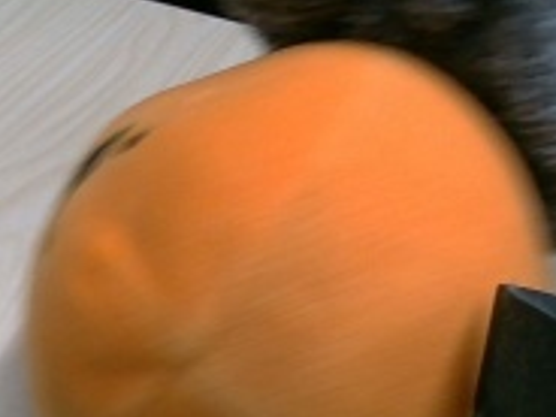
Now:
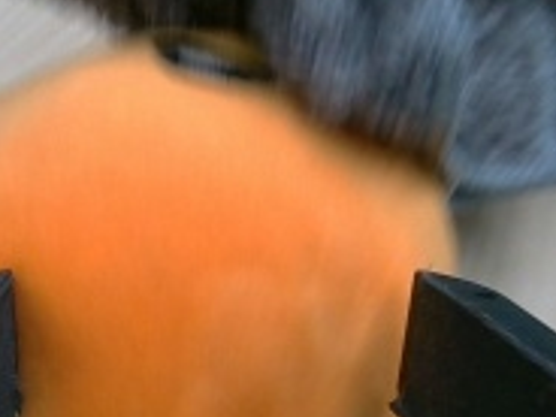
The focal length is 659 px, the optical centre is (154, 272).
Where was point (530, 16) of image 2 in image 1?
moved
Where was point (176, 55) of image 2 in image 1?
moved
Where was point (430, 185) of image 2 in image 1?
moved
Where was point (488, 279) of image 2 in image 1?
hidden
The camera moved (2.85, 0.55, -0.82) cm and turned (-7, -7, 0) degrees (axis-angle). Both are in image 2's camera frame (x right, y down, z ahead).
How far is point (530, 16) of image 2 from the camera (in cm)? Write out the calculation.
Match in image 1: it moved, so can't triangulate
Depth by eye ~ 15.3 cm
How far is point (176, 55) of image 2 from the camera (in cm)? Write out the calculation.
Match in image 1: it moved, so can't triangulate
Depth by eye ~ 12.7 cm
